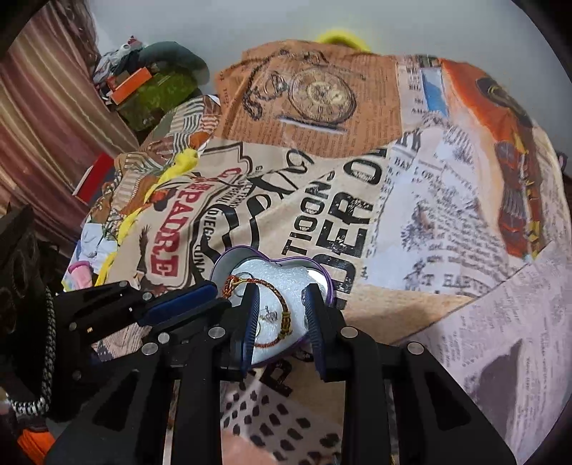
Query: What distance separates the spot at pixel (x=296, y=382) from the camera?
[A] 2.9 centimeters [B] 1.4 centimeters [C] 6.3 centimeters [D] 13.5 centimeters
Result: [D]
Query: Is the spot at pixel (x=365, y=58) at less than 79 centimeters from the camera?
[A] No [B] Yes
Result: [B]
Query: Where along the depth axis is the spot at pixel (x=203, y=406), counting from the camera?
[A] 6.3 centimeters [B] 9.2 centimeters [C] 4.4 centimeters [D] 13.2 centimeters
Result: [C]
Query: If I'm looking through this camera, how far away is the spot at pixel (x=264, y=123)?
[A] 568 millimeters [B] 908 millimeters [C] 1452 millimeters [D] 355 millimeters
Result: [D]
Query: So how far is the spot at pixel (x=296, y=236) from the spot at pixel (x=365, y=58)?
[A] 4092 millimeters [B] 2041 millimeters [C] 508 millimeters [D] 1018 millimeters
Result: [C]
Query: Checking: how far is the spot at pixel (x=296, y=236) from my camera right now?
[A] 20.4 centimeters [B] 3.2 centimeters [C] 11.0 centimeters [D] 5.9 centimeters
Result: [A]
